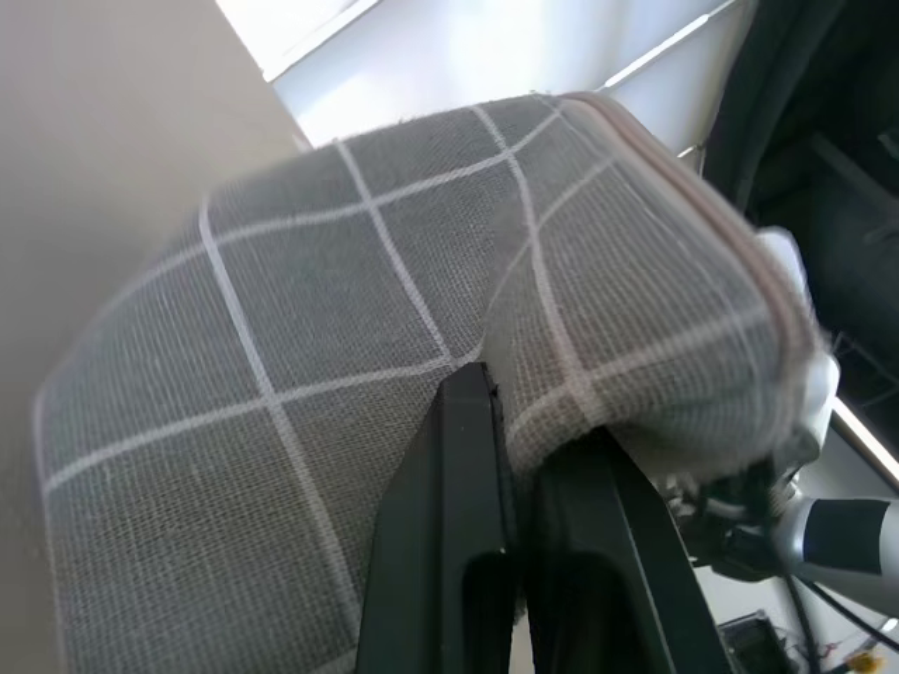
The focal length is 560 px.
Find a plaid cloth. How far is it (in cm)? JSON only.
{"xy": [323, 365], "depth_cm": 10.3}
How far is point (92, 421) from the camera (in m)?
0.095
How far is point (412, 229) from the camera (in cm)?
12.4
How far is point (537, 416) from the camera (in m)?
0.067
